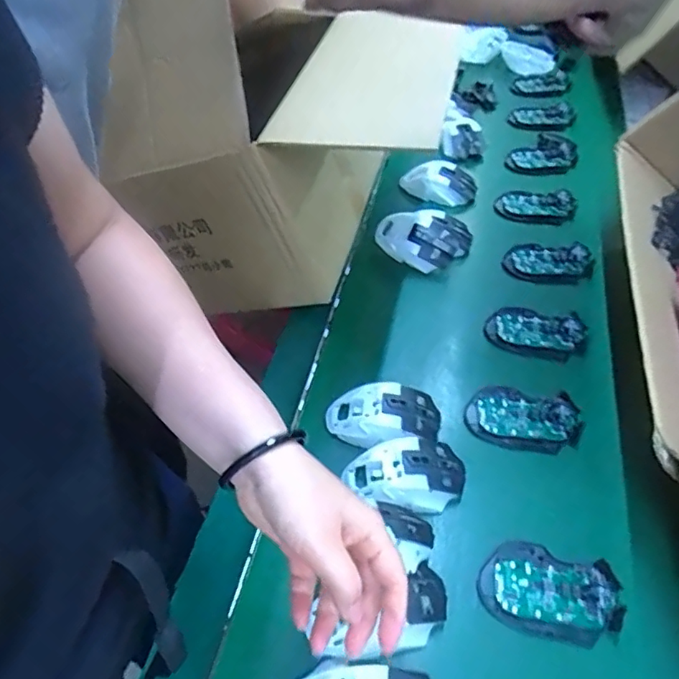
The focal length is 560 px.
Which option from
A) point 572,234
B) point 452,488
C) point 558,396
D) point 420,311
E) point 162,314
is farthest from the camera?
point 572,234

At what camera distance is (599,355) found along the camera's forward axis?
65.7 cm

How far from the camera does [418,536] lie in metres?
0.481

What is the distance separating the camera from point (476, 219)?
0.845m

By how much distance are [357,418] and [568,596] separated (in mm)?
243

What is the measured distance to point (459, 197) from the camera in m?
0.855

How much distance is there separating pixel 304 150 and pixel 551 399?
1.236 ft

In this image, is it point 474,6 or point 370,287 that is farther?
point 370,287

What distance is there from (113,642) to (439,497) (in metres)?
0.291

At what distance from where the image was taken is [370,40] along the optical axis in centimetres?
75.2

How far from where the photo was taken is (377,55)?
74.4cm

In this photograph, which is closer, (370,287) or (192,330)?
(192,330)

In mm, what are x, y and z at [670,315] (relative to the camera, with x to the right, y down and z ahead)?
(363, -26, 611)

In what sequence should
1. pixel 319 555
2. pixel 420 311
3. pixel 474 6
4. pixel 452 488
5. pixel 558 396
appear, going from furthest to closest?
pixel 420 311 → pixel 558 396 → pixel 452 488 → pixel 474 6 → pixel 319 555

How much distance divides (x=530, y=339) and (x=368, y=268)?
9.19 inches

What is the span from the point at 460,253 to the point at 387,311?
0.137 m

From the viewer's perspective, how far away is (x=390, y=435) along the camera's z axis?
555 mm

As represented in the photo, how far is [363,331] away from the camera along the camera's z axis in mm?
730

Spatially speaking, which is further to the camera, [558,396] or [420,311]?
[420,311]

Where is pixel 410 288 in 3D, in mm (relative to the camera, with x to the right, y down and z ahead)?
(92, -66, 727)

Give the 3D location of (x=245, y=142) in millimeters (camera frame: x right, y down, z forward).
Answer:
(-92, -192, 542)

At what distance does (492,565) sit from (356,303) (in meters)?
0.381

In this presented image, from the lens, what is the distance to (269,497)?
330 mm
